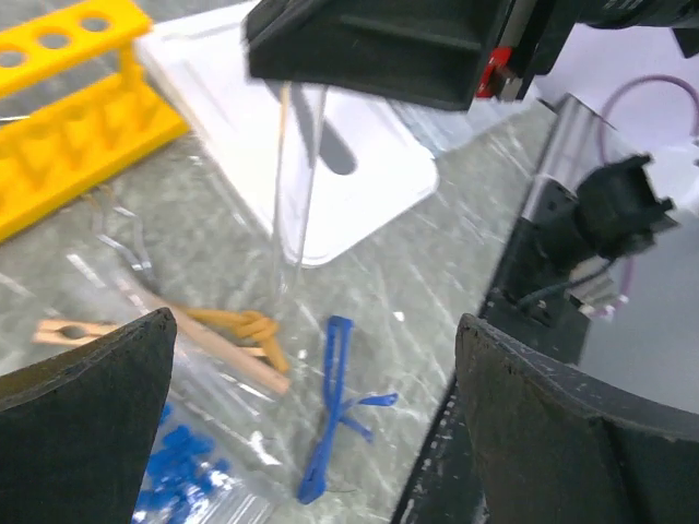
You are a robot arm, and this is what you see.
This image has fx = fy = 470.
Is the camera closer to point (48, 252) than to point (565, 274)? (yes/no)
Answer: Yes
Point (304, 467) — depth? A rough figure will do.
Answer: 15 inches
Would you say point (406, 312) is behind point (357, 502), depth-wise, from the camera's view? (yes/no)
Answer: Yes
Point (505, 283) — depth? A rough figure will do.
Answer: 20 inches
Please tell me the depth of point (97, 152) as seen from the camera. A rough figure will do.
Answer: 15 inches
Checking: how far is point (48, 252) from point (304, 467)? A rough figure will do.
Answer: 10 inches
